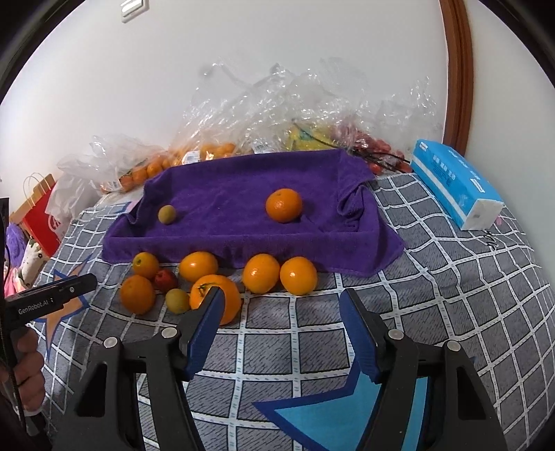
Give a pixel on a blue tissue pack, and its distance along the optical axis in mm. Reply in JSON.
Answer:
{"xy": [454, 180], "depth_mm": 205}

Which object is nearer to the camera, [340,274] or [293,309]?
[293,309]

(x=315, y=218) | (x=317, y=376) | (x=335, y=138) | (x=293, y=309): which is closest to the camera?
(x=317, y=376)

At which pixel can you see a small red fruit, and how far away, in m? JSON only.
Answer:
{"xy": [165, 280], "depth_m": 0.190}

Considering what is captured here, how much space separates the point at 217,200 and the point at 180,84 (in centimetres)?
34.6

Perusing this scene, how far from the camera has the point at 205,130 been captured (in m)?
0.393

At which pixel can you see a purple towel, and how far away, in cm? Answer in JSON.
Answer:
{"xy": [225, 194], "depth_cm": 31.7}

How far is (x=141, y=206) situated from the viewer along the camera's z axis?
0.271m

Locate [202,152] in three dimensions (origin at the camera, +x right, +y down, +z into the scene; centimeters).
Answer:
(-16.2, -17.1, 39.3)

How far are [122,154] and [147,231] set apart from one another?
0.716 ft

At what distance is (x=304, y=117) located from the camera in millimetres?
344

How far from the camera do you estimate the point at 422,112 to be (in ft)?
1.024

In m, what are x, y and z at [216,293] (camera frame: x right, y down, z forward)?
(-0.033, 0.029, 0.102)

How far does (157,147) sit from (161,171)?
0.070 metres

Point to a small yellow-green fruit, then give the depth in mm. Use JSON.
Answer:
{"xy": [167, 214], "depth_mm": 268}

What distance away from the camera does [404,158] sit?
34.5cm

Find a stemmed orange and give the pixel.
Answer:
[228,293]

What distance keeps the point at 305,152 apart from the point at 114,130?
22.23 inches

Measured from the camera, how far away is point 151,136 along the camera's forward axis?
0.457 meters

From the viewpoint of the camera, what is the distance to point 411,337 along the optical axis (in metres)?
0.132

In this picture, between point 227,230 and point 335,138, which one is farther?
point 335,138

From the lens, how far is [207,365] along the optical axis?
0.139 m
